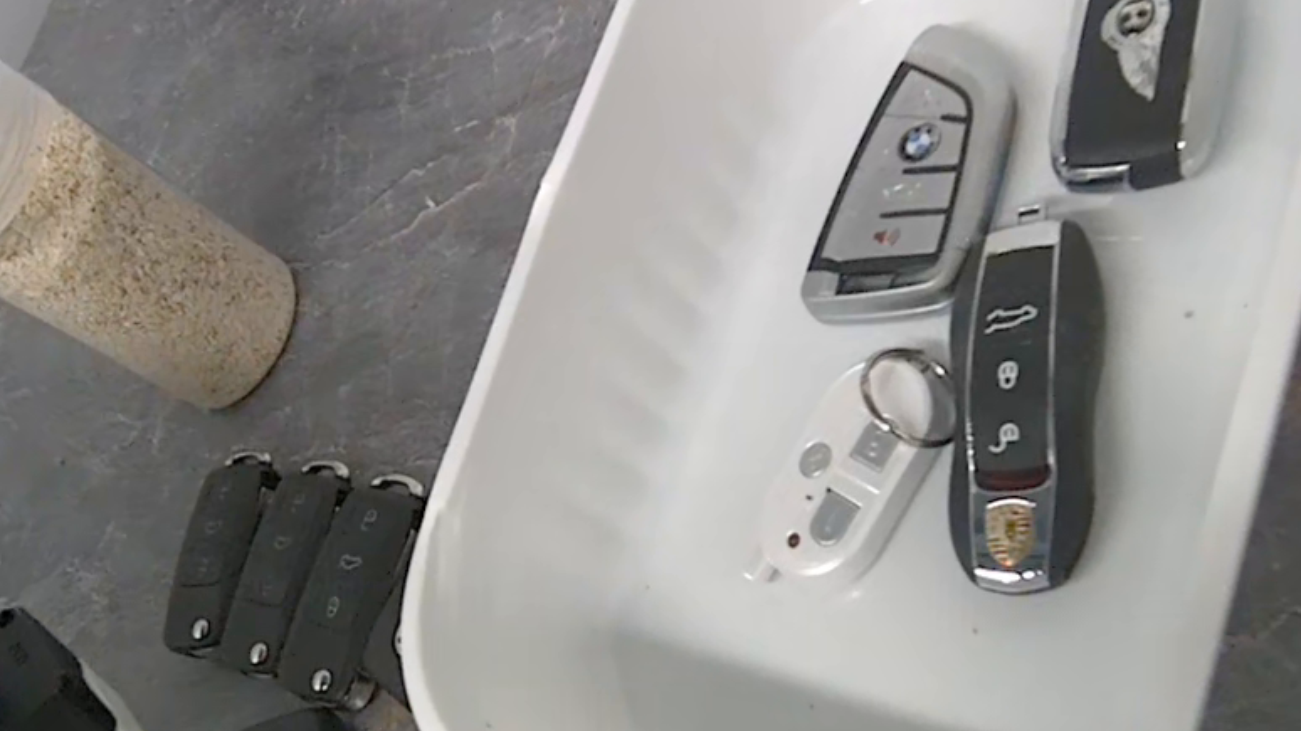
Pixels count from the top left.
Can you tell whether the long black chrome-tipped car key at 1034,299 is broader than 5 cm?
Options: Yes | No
No
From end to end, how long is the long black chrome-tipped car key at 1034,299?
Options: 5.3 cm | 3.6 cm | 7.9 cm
7.9 cm
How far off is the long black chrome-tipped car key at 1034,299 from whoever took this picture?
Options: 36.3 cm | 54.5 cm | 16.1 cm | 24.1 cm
24.1 cm
